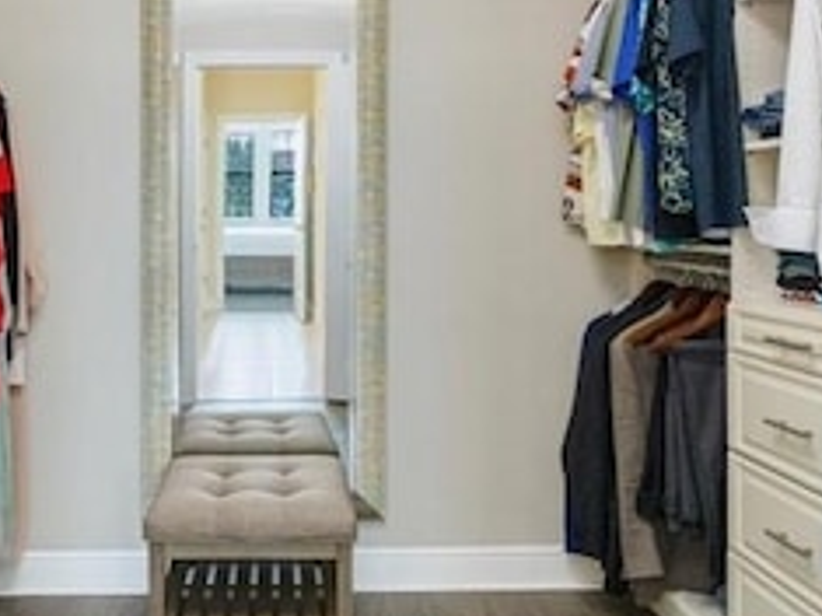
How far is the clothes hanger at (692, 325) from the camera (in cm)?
276.6
